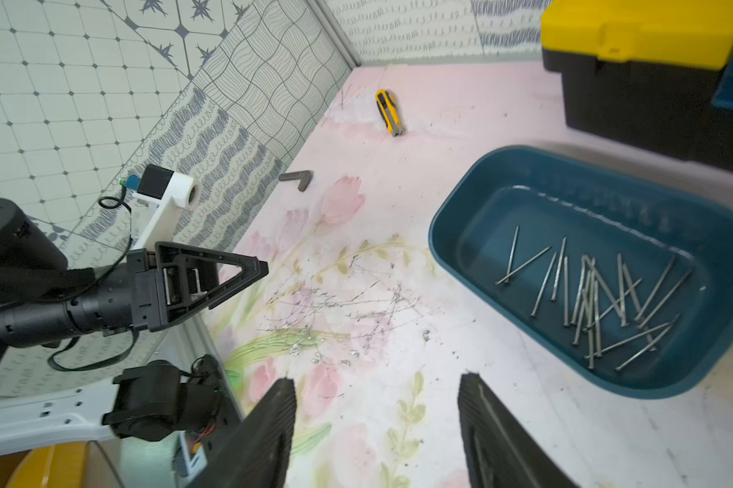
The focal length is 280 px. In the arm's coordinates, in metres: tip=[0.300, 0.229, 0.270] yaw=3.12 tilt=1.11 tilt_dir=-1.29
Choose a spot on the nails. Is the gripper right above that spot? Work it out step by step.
Nails: at (597, 314)
Going straight down, the gripper lands at: (506, 412)
Error right in the image ≈ 0.101 m
Error up in the image ≈ 0.076 m
Image right, in the arm's axes = (cos(yaw), sin(yaw)) = (cos(3.12), sin(3.12)) = (-1.000, 0.022)
Image up, in the arm's axes = (-sin(yaw), cos(yaw)) = (-0.022, -1.000)
Move = error right × image right + error up × image up = 0.101 × (-1.000, 0.022) + 0.076 × (-0.022, -1.000) = (-0.103, -0.074) m
Target = tip + move = (0.300, 0.229) + (-0.103, -0.074) = (0.197, 0.155) m
Length of the move = √((-0.103)² + (-0.074)²) = 0.127 m
Lined up (within 0.02 m)? 0.127 ≥ 0.02, so no
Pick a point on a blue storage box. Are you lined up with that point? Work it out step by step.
Blue storage box: at (451, 210)
Going straight down, the gripper lands at: (506, 412)
Error right in the image ≈ -0.012 m
Error up in the image ≈ 0.204 m
Image right, in the arm's axes = (cos(yaw), sin(yaw)) = (cos(3.12), sin(3.12)) = (-1.000, 0.022)
Image up, in the arm's axes = (-sin(yaw), cos(yaw)) = (-0.022, -1.000)
Move = error right × image right + error up × image up = -0.012 × (-1.000, 0.022) + 0.204 × (-0.022, -1.000) = (0.008, -0.204) m
Target = tip + move = (0.300, 0.229) + (0.008, -0.204) = (0.308, 0.025) m
Length of the move = √(0.008² + (-0.204)²) = 0.204 m
Lined up (within 0.02 m)? 0.204 ≥ 0.02, so no
